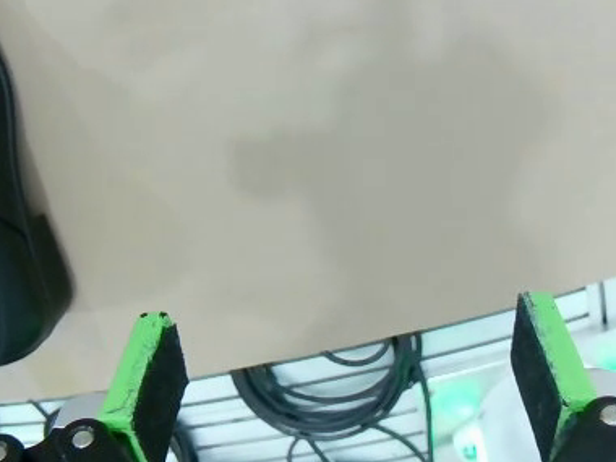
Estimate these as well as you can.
- point 161,8 depth value: 31 cm
- point 584,339 depth value: 51 cm
- point 336,334 depth value: 37 cm
- point 378,177 depth value: 33 cm
- point 0,206 depth value: 30 cm
- point 537,102 depth value: 30 cm
- camera range to point 287,284: 36 cm
- distance point 0,206 to point 287,284: 18 cm
